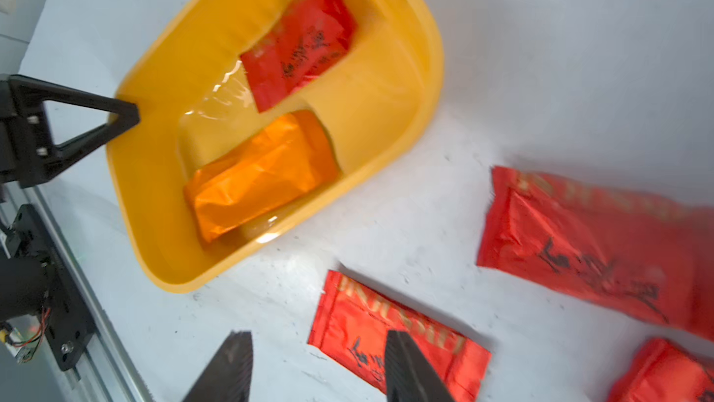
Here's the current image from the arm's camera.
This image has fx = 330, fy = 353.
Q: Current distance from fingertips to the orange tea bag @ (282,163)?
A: 15.3 centimeters.
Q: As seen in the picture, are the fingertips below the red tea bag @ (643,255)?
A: Yes.
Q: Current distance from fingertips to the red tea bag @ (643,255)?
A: 15.8 centimeters.
